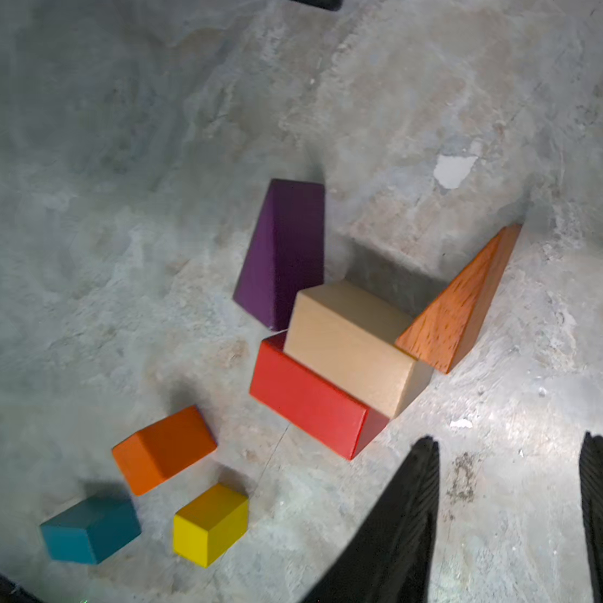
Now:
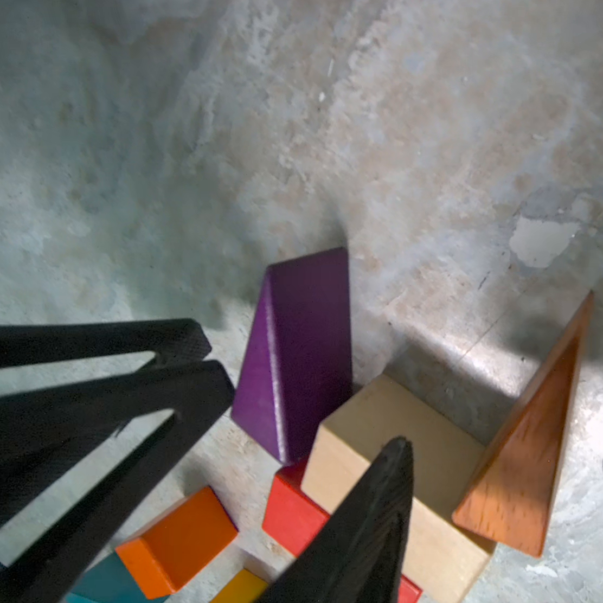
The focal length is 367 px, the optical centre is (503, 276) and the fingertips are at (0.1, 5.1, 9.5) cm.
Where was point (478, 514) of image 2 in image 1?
[413, 340]
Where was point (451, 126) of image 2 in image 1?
[396, 98]
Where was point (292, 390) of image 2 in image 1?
[281, 275]
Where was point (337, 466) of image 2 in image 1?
[313, 322]
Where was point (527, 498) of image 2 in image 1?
[449, 330]
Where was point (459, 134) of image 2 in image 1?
[401, 103]
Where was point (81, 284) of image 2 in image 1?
[98, 234]
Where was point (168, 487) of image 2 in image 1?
[157, 412]
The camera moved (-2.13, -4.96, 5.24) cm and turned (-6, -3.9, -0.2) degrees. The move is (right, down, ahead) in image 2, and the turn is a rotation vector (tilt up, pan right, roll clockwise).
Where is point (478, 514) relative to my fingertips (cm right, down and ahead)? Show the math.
In image 1: (413, 340)
Lens distortion: small
With the camera's turn undone = (413, 340) rotated by (6, 3.9, 0.2) degrees = (440, 300)
Parallax in y = 300 − 514 = -214 px
Pixels from centre = 300 − 276 = 24 px
Depth = (focal length × move down − pixels from centre × move ahead) ÷ parallax = (367 × (-4.96) − 24 × 5.24) ÷ (-214) = (-1820.32 − 125.76) ÷ (-214) = -1946.08 ÷ (-214) = 9.1 cm
Right of the camera ≈ -0.6 cm
Down from the camera ≈ 5.5 cm
Offset = (right, down, depth) − fingertips = (-0.6, 5.5, 9.1) − (0.1, 5.1, 9.5) = (-0.7, 0.4, -0.4) cm
Between the fingers? yes
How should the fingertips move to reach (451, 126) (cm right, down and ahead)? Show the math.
In image 1: (396, 98)
Lens distortion: small, but non-square pixels can throw off triangulation
Depth by eye ≈ 10.1 cm
Right of the camera ≈ -1.4 cm
Down from the camera ≈ -3.9 cm
Offset = (right, down, depth) − fingertips = (-1.4, -3.9, 10.1) − (0.1, 5.1, 9.5) = (-1.5, -9.0, 0.6) cm
Between the fingers? no
